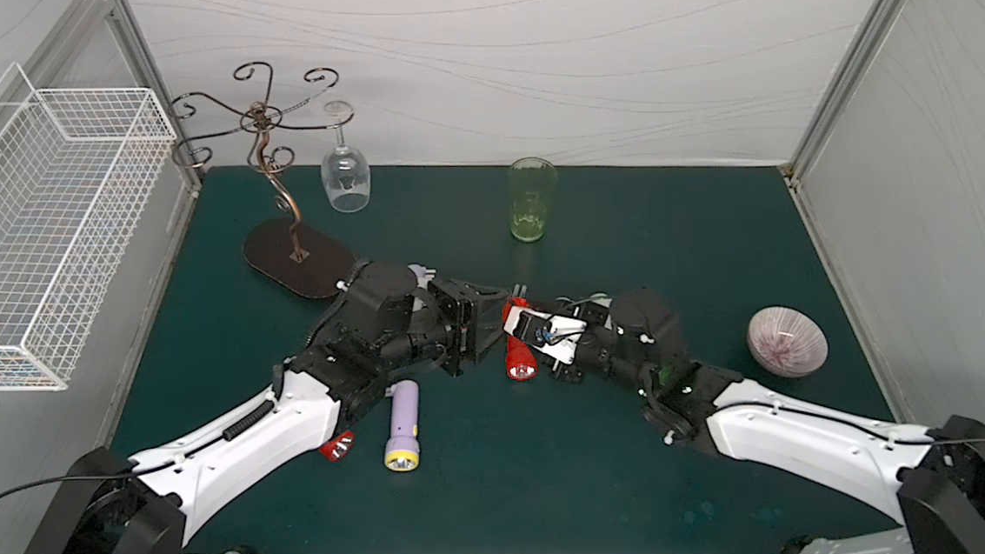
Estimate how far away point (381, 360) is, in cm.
66.2
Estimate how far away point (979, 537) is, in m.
0.434
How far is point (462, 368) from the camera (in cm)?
72.9
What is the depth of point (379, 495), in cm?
85.6
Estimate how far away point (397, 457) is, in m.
0.853
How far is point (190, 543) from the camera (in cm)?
46.9
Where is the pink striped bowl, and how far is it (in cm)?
(788, 342), 98.4 cm
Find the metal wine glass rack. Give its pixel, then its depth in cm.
(304, 259), 108.6 cm
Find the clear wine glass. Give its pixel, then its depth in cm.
(348, 176), 91.4 cm
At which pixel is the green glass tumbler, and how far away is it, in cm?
(534, 179), 106.9 cm
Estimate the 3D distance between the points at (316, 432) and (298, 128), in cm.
43.2
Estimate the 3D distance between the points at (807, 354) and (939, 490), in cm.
54.3
